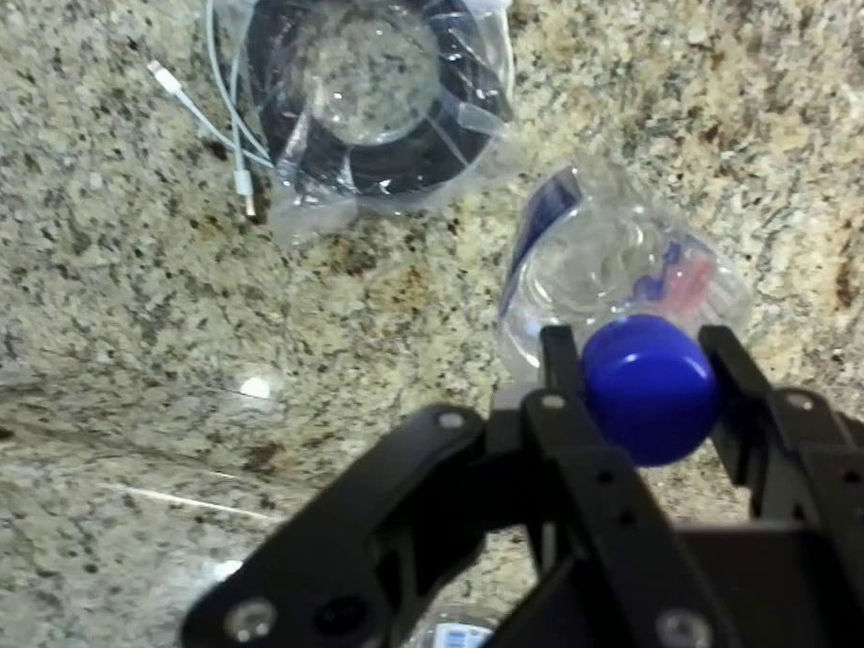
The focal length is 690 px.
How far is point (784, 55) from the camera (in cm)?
37.1
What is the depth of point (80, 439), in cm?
36.7
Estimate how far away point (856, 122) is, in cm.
38.4
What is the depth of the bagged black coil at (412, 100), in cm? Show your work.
True size ≈ 13.6 cm
Edge pixels: (247, 106), (510, 98)
Apparent size = √((510 − 247)² + (106 − 98)²) = 263 px
Distance from the camera = focal length × true size ÷ apparent size = 690 × 13.6 ÷ 263 = 35.7 cm
